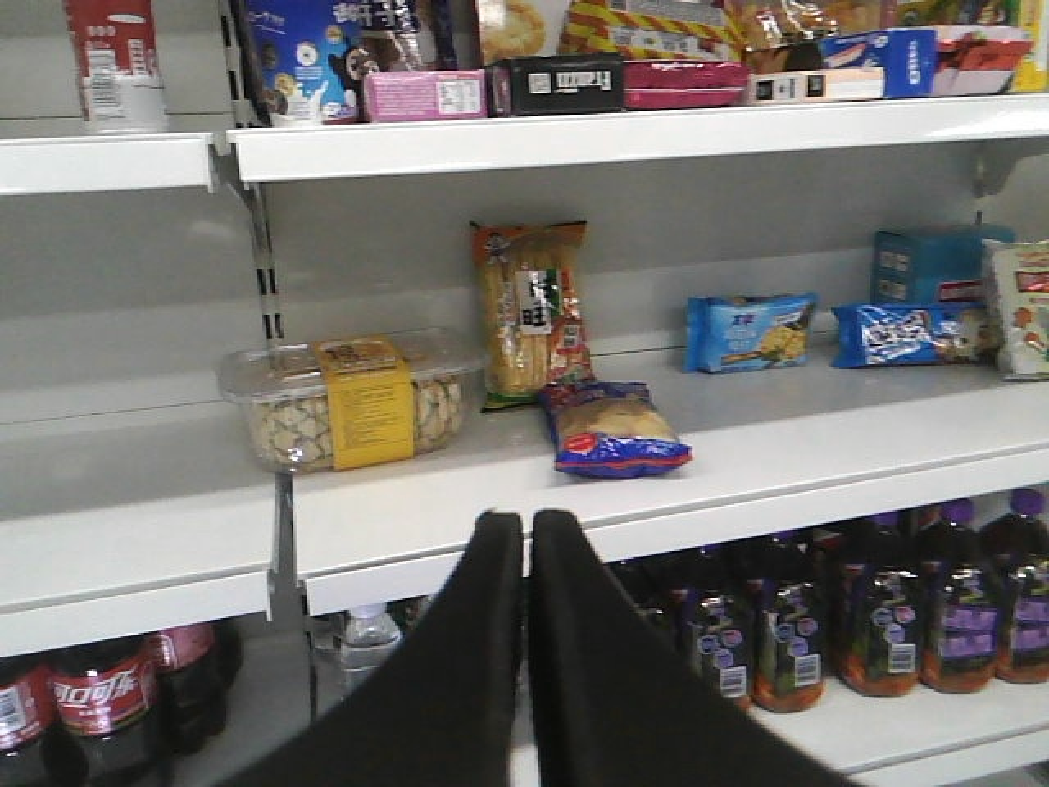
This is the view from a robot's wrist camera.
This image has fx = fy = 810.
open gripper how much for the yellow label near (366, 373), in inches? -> 2.8
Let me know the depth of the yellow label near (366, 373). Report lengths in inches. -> 27.6
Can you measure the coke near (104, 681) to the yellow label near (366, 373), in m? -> 0.329
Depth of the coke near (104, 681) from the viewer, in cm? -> 66.5
